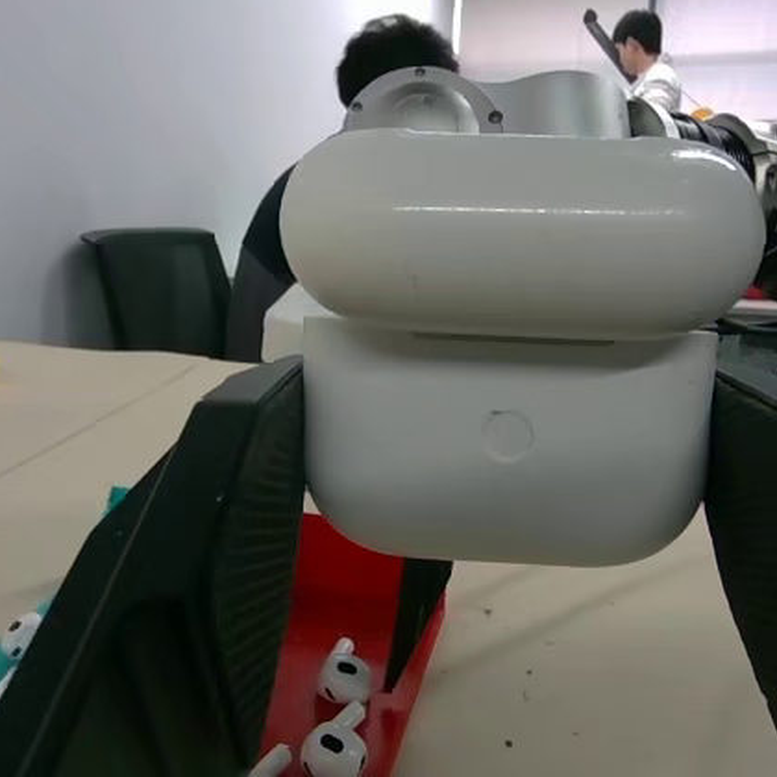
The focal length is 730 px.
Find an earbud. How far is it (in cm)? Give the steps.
Position in the image: (343, 685)
Edge pixels: (320, 671), (369, 671)
Size in pixels = 369 - 320 = 49 px
Actual size ≈ 1.6 cm
Depth = focal length · actual size / size in pixels = 730 · 1.6 / 49 = 23.8 cm
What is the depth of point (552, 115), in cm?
22.1
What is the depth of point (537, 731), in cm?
22.3
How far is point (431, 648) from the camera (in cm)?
26.0
